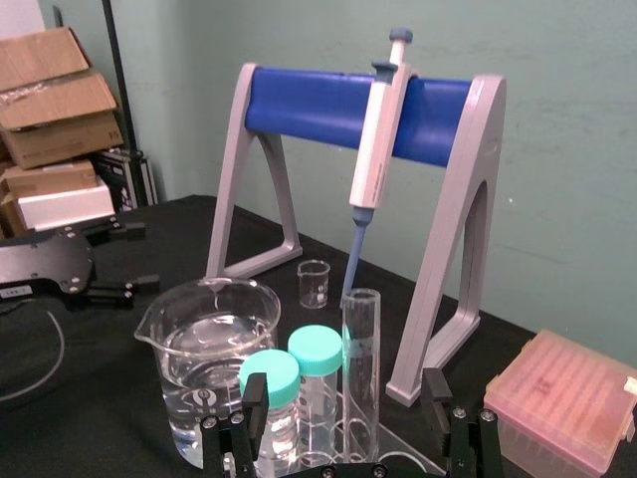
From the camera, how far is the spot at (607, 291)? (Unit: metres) 0.633 metres
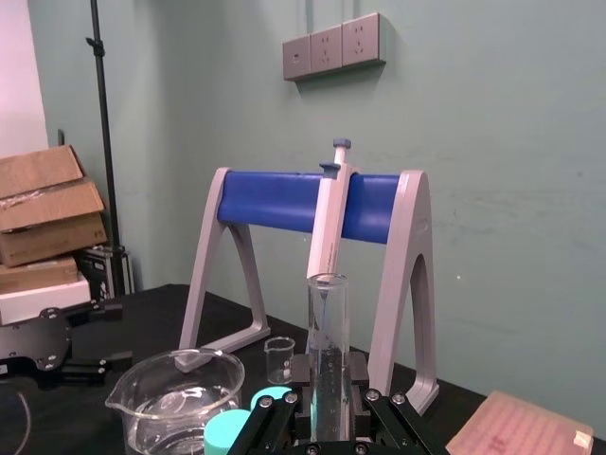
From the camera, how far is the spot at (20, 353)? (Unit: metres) 0.333 metres
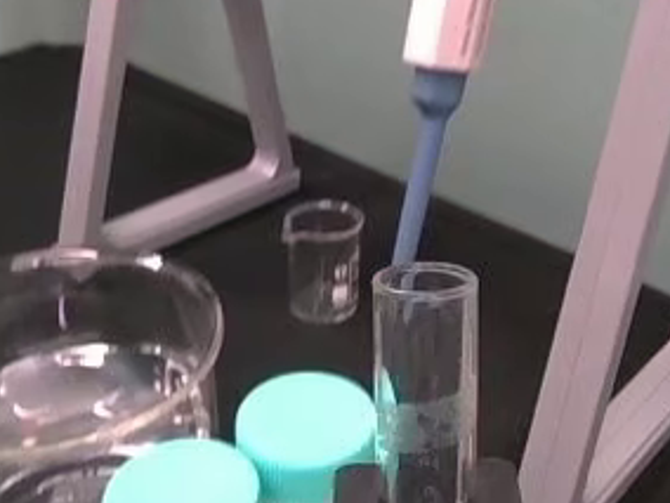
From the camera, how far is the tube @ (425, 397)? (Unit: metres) 0.154 metres
